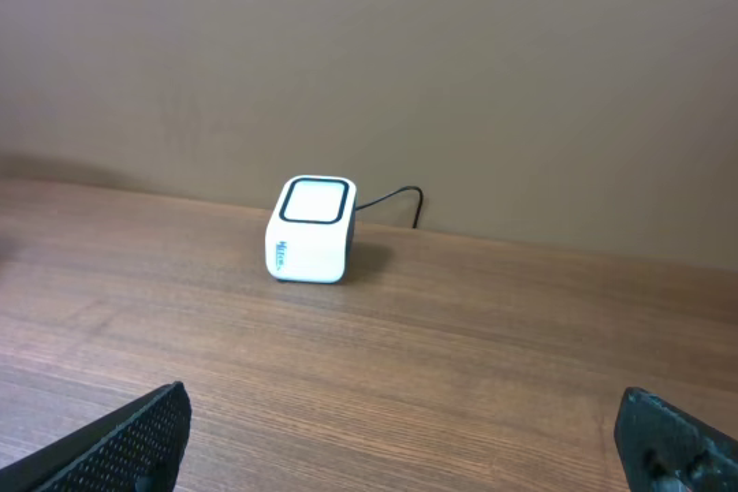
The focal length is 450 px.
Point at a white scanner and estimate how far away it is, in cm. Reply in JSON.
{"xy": [308, 237], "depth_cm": 48.2}
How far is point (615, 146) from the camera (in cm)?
54.5
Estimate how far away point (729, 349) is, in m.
0.426
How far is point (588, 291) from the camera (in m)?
0.513
